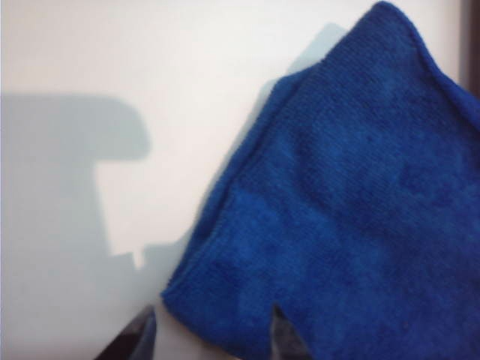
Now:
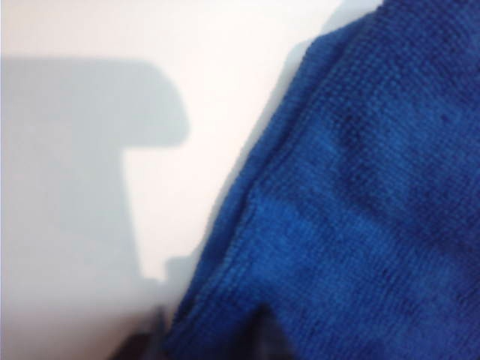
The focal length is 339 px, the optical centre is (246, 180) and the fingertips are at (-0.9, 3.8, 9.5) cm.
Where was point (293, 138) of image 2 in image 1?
[262, 147]
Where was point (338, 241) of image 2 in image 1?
[295, 226]
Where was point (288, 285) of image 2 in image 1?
[259, 257]
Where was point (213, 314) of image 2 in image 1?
[201, 272]
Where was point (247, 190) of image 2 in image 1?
[229, 185]
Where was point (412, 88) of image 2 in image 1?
[344, 115]
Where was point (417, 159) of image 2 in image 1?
[350, 166]
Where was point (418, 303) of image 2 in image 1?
[356, 276]
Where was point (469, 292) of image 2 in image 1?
[393, 270]
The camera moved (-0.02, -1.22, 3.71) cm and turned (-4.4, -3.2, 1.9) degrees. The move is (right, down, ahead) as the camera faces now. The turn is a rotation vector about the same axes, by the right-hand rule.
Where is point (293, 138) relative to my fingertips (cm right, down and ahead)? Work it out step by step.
Match in image 1: (262, 147)
Lens distortion: small
Corrected for the turn = (262, 147) rotated by (4.4, 3.2, -1.9) degrees = (280, 119)
Parallax in y = 119 - 138 = -19 px
Pixels from centre = 119 - 180 = -61 px
Depth = (focal length · move down - pixels from centre · move ahead) / parallax = (339 · (-1.22) - (-61) · 3.71) / (-19) = (-413.58 - (-226.31)) / (-19) = -187.27 / (-19) = 9.9 cm
Right of the camera = (x - centre x) · depth / focal length = (293 - 246) · 9.9 / 339 = 1.4 cm
Down from the camera = (y - centre y) · depth / focal length = (138 - 180) · 9.9 / 339 = -1.2 cm
From the fingertips = (right, down, depth) - fingertips = (1.4, -1.2, 9.9) - (-0.9, 3.8, 9.5) = (2.3, -5.0, 0.4) cm
If I closed now, would that point be between the fingertips? no
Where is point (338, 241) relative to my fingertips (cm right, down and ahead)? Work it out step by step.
Match in image 1: (295, 226)
Lens distortion: small
Corrected for the turn = (295, 226) rotated by (4.4, 3.2, -1.9) degrees = (315, 198)
Parallax in y = 198 - 241 = -43 px
Pixels from centre = 198 - 180 = 18 px
Depth = (focal length · move down - pixels from centre · move ahead) / parallax = (339 · (-1.22) - 18 · 3.71) / (-43) = (-413.58 - 66.78) / (-43) = -480.36 / (-43) = 11.2 cm
Right of the camera = (x - centre x) · depth / focal length = (338 - 246) · 11.2 / 339 = 3.0 cm
Down from the camera = (y - centre y) · depth / focal length = (241 - 180) · 11.2 / 339 = 2.0 cm
From the fingertips = (right, down, depth) - fingertips = (3.0, 2.0, 11.2) - (-0.9, 3.8, 9.5) = (3.9, -1.8, 1.7) cm
If I closed now, would that point be between the fingertips? no
